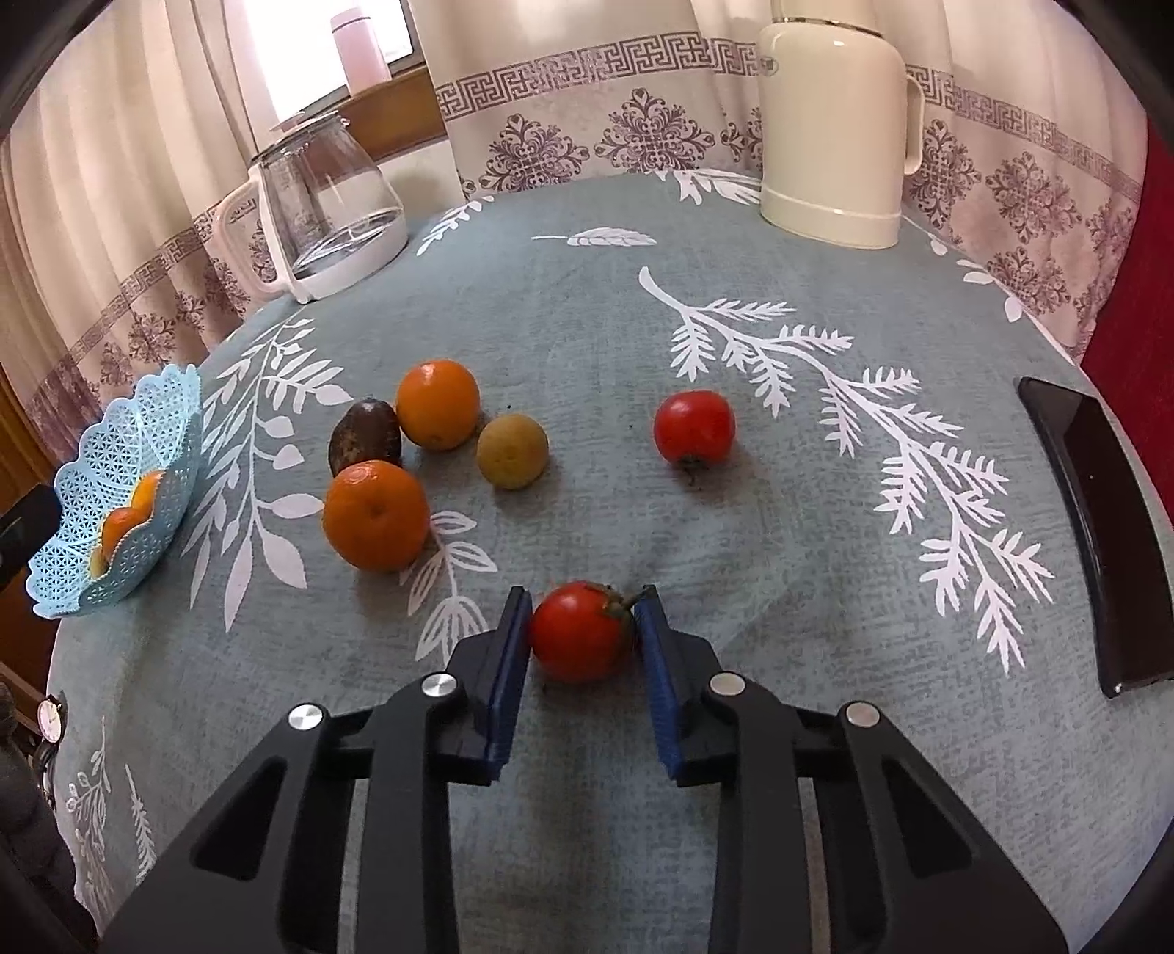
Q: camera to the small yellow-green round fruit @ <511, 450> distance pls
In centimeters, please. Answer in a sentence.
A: The z-distance from the camera to the small yellow-green round fruit @ <511, 450> is 15.8 centimeters.
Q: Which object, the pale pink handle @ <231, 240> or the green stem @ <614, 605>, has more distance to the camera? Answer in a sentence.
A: Of the pale pink handle @ <231, 240> and the green stem @ <614, 605>, the one farther from the camera is the pale pink handle.
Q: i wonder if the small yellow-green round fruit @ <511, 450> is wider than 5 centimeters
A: No.
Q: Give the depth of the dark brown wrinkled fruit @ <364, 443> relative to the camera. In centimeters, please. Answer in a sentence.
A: Relative to the camera, the dark brown wrinkled fruit @ <364, 443> sits at a depth of 16.8 centimeters.
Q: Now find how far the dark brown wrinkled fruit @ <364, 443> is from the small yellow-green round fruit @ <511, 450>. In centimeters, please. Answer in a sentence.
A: The real-world distance between the small yellow-green round fruit @ <511, 450> and the dark brown wrinkled fruit @ <364, 443> is approximately 6.4 centimeters.
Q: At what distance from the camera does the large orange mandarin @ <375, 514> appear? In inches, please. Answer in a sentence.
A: From the viewpoint of this photo, the large orange mandarin @ <375, 514> is 5.4 inches away.
